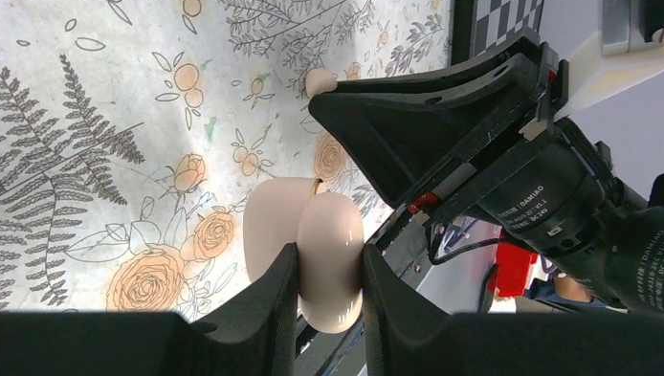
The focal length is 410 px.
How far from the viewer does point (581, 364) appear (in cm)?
3.1

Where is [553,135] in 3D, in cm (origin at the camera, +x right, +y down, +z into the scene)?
(9.2, -2.2, 16.8)

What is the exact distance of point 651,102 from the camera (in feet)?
2.081

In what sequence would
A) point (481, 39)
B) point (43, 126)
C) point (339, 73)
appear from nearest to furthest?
point (43, 126)
point (339, 73)
point (481, 39)

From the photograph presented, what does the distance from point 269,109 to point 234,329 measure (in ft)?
0.565

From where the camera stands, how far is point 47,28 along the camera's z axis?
0.446 ft

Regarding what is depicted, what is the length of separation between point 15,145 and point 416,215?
177 mm

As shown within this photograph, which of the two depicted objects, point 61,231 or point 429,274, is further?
point 429,274

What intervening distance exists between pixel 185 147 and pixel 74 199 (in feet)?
0.168

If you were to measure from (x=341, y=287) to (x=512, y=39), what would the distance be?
158 millimetres

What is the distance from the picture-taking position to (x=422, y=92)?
0.233m

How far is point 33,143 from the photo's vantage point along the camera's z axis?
14.1cm

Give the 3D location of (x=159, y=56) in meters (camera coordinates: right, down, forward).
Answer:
(-0.070, -0.053, 0.169)

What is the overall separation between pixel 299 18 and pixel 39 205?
15.5cm

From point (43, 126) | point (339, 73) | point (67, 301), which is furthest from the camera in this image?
point (339, 73)

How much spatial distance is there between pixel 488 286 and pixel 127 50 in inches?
36.64

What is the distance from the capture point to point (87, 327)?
3.3 centimetres

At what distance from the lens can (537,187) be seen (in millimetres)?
198

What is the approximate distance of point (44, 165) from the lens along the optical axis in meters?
0.145

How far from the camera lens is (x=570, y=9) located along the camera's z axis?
621 millimetres

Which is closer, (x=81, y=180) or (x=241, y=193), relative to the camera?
(x=81, y=180)

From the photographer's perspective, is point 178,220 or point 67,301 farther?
point 178,220

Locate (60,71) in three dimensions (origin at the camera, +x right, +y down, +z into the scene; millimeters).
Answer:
(-93, -40, 142)
